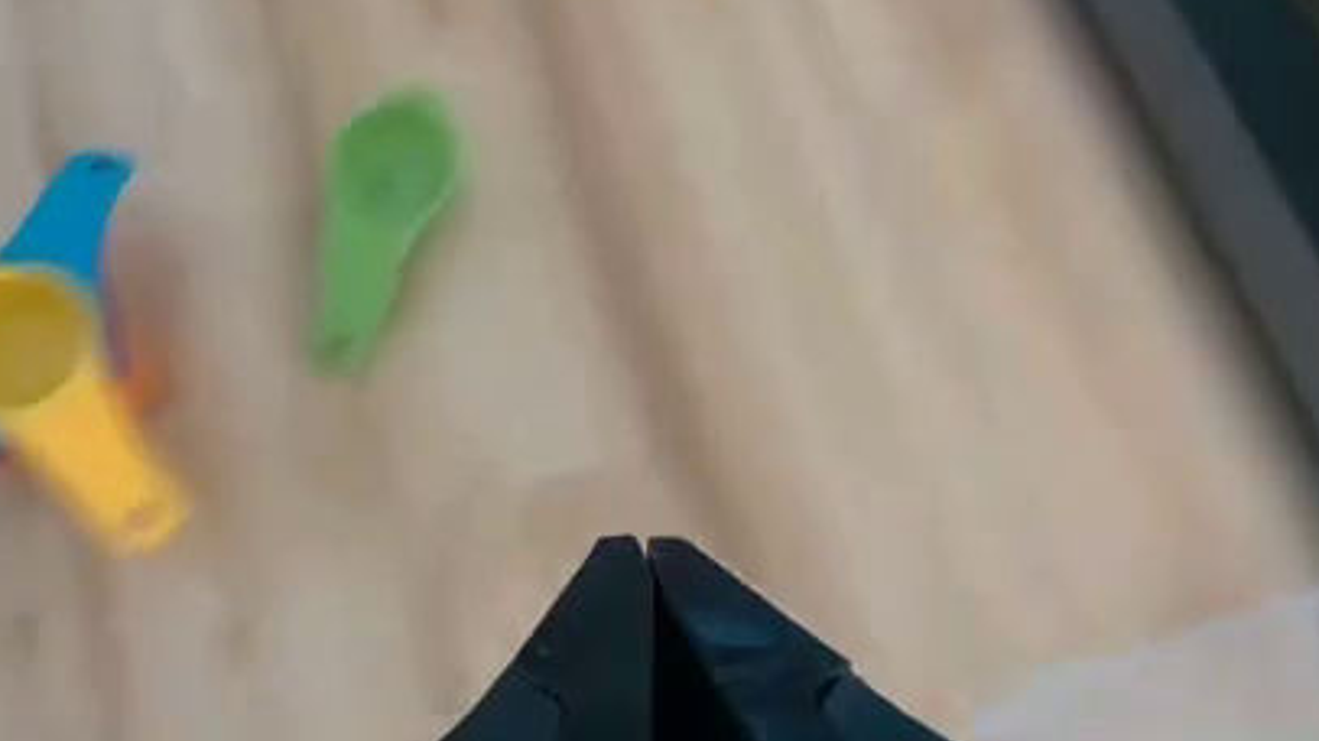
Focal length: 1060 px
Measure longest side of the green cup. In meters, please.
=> roughly 0.126 meters
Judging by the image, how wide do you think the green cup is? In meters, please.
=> roughly 0.050 meters
